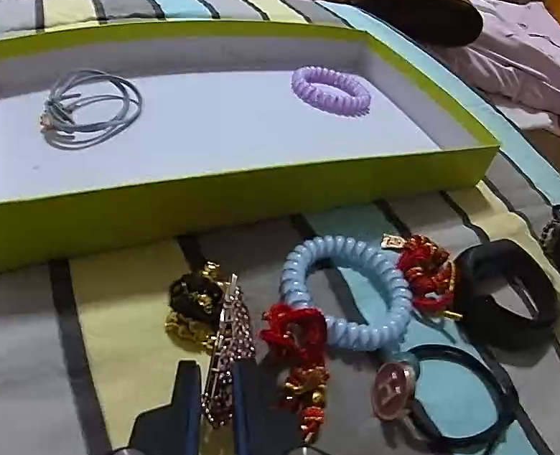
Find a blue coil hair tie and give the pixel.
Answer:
(347, 293)

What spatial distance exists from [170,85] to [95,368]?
0.601 feet

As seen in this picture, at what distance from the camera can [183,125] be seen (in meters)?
0.23

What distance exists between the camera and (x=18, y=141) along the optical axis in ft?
0.62

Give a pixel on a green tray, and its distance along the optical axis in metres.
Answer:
(221,204), 0.170 metres

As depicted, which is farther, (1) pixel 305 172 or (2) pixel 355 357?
(1) pixel 305 172

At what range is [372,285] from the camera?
180 millimetres

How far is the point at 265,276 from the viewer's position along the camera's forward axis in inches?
6.70

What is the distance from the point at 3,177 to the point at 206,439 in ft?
0.47

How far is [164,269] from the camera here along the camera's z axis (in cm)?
16.0

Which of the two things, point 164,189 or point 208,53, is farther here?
point 208,53

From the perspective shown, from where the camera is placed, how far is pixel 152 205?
0.499 ft

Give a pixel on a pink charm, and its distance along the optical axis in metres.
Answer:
(451, 397), 0.150 metres

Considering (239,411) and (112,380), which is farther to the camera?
(112,380)

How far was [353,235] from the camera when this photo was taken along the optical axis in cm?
20.0

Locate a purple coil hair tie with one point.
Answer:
(330, 90)

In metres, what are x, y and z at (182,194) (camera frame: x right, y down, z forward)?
(-0.035, -0.012, 0.155)

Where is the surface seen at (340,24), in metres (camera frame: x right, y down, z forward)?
(0.071, -0.218, 0.438)

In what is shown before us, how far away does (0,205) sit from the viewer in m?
0.12

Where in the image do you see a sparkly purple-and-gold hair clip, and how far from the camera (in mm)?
[225,340], 128 mm

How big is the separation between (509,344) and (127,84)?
0.24 m

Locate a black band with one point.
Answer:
(508,297)

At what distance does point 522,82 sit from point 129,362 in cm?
88.8
